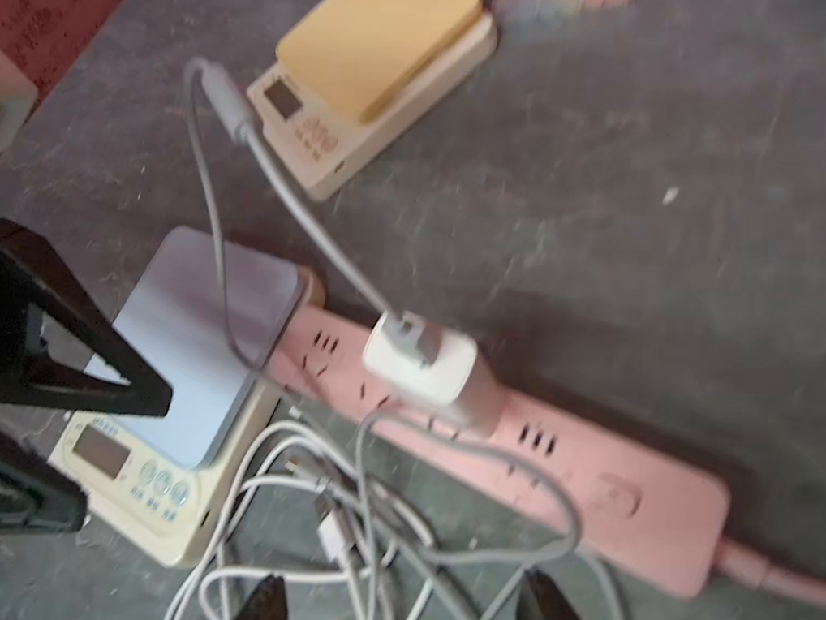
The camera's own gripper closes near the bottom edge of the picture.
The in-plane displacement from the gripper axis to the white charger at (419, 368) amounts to 1 cm right and 3 cm down.
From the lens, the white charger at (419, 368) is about 21 cm away.
